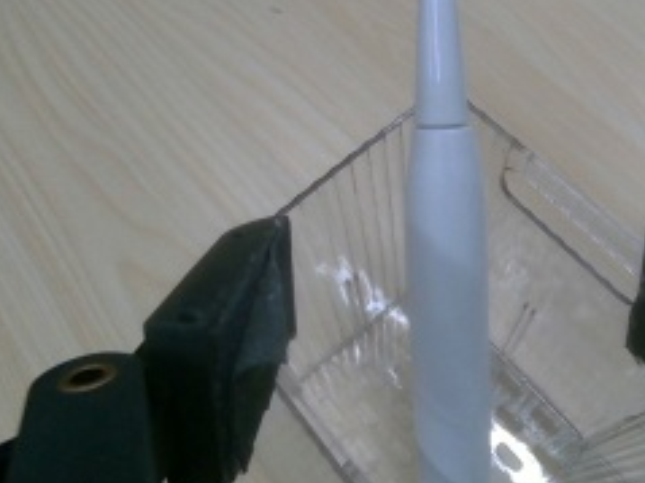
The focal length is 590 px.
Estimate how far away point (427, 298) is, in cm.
16.5
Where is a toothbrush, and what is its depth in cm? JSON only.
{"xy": [446, 236], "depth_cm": 16.1}
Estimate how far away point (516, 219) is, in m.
0.184
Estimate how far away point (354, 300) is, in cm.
23.0
